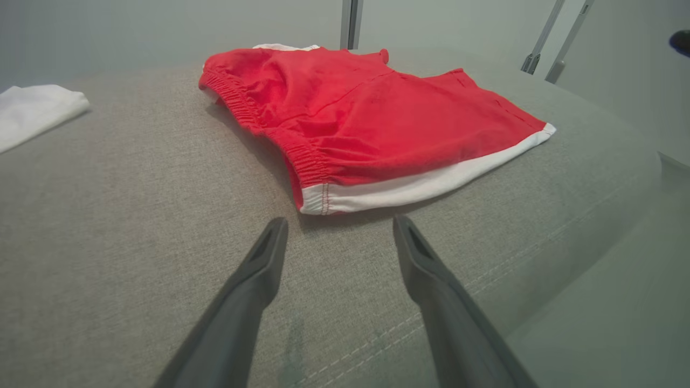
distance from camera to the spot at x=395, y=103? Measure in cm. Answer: 28.1
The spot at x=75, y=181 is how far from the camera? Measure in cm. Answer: 17.0
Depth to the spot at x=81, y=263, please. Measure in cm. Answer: 13.7
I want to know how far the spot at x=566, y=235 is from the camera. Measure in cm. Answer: 21.9
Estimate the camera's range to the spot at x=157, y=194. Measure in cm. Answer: 17.1
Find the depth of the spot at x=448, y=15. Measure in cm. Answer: 86.5
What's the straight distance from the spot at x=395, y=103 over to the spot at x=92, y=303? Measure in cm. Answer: 28.5
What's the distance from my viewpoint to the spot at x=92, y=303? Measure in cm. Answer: 12.7
